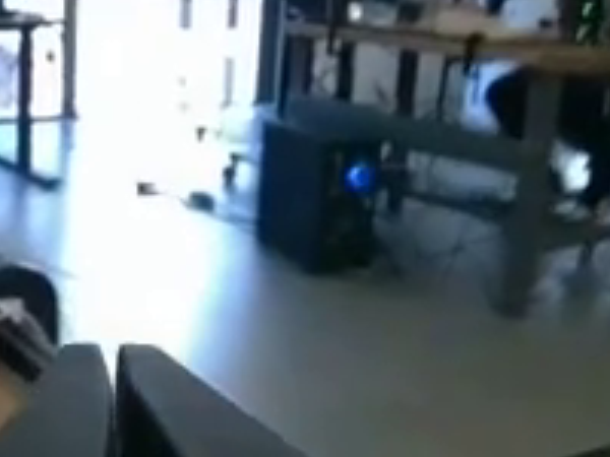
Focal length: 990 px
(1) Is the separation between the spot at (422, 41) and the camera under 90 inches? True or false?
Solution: False
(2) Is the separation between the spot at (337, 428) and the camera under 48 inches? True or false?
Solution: False
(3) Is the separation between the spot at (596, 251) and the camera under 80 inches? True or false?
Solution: False
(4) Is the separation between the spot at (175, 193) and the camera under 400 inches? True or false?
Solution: True
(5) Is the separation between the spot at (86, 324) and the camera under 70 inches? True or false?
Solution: False
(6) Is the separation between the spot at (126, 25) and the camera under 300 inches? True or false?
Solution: True
